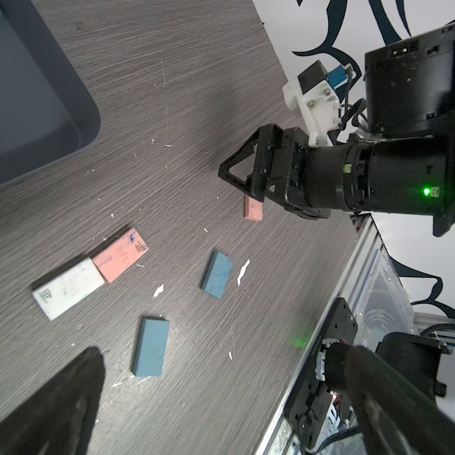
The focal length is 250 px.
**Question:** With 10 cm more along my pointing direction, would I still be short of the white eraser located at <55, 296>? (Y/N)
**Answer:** N

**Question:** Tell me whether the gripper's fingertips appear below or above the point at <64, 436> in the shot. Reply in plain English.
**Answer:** The gripper's fingertips appear above the point at <64, 436> in the shot.

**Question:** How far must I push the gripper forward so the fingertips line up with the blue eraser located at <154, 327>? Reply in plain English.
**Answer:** Measured along the approach axis, the fingertips are short of the blue eraser located at <154, 327> by 4.2 in.

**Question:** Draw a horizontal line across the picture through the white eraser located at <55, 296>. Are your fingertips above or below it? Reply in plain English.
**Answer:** The fingertips appear below the white eraser located at <55, 296> in the picture.

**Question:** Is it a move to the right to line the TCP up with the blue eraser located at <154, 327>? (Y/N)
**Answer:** N

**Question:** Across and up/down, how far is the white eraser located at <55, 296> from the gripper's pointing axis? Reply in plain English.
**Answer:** The sideways and vertical offset from the gripper's axis to the white eraser located at <55, 296> is 4.9 in to the left and 1.9 in down.

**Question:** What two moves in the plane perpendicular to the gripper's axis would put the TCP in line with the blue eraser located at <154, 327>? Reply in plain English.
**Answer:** In the tool frame, pointing the fingers straight at the blue eraser located at <154, 327> calls for a shift of 2.4 in to the left and 4.1 in down.

